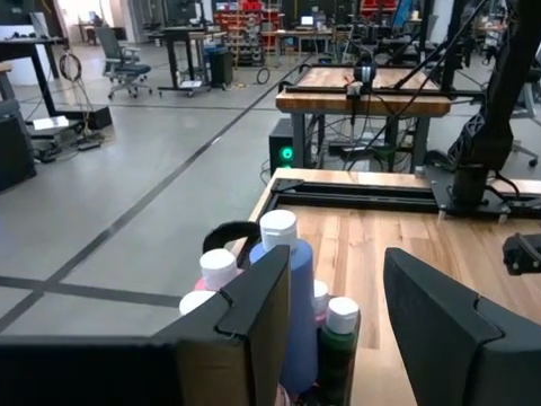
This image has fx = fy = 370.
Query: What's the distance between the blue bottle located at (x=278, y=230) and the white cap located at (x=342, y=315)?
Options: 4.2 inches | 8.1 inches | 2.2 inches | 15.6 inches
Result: 4.2 inches
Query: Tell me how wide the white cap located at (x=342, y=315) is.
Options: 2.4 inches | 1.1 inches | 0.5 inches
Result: 1.1 inches
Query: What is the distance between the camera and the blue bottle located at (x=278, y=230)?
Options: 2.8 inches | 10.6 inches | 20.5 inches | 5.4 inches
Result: 10.6 inches
